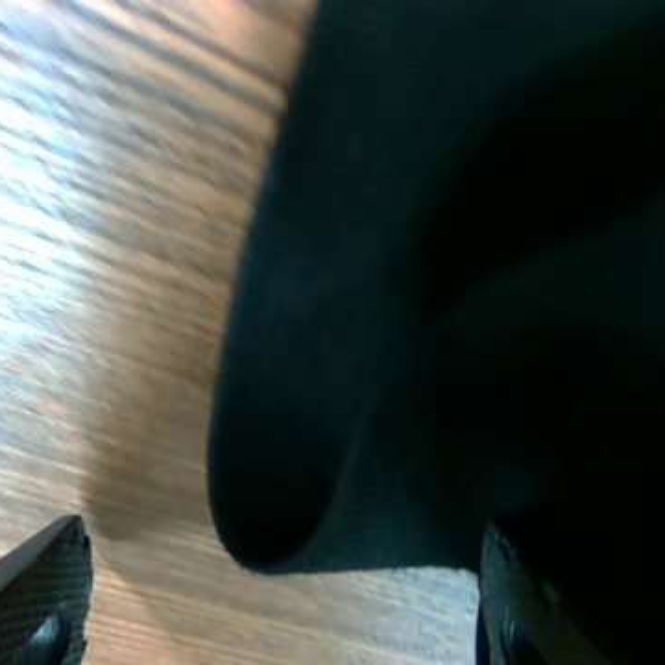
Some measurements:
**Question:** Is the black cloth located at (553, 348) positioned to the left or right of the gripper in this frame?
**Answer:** Right, judging by the image.

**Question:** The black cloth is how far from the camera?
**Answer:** Somewhere near 0.078m.

